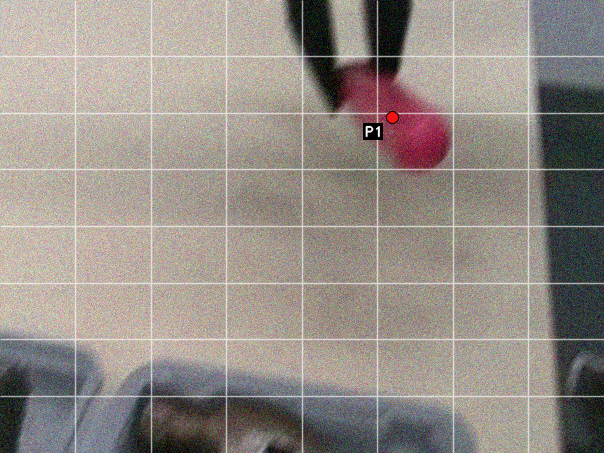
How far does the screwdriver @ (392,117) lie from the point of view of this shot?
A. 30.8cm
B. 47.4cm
A
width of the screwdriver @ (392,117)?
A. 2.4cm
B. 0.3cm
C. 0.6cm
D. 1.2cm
A
